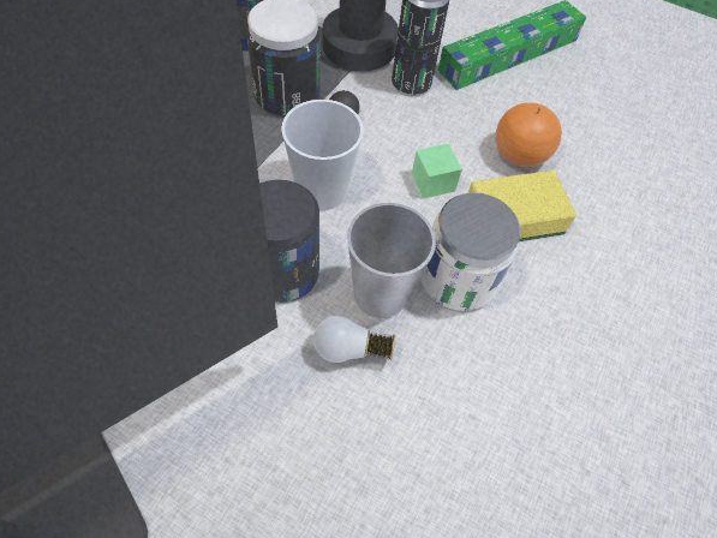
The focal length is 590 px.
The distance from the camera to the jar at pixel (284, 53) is 645 mm.
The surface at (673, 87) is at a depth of 801 mm.
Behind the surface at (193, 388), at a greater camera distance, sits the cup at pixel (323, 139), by 101 mm.
